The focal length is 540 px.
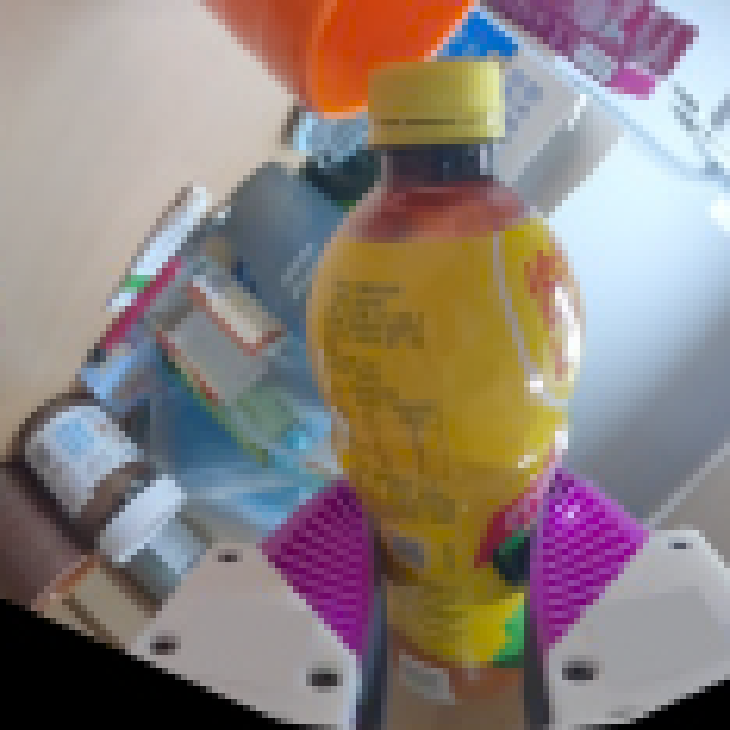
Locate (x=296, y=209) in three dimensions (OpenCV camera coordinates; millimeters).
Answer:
(-45, -96, 334)

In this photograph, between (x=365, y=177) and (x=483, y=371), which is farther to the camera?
(x=365, y=177)

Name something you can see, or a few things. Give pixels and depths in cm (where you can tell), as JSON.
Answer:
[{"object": "yellow bottle", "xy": [446, 333], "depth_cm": 7.9}, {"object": "bottle cap", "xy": [433, 109]}]

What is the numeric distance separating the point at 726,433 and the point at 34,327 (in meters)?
0.692

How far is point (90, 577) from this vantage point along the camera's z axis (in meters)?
0.419

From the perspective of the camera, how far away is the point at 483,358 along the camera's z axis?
0.079 meters

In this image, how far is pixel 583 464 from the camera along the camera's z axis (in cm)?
61.6

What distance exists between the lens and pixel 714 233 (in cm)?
50.7

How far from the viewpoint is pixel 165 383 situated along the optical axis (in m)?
0.449

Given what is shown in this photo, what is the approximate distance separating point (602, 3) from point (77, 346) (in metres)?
0.453

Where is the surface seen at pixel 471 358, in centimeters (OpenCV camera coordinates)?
(1.5, -0.1, 7.9)

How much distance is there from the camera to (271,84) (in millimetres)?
269

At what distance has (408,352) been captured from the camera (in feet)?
0.268

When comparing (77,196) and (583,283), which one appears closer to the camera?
(77,196)

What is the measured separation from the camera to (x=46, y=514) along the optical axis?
327 millimetres

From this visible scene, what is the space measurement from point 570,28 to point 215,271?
31.1cm

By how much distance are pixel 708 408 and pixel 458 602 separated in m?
0.586

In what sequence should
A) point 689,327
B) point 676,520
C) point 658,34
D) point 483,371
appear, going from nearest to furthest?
point 483,371, point 658,34, point 676,520, point 689,327
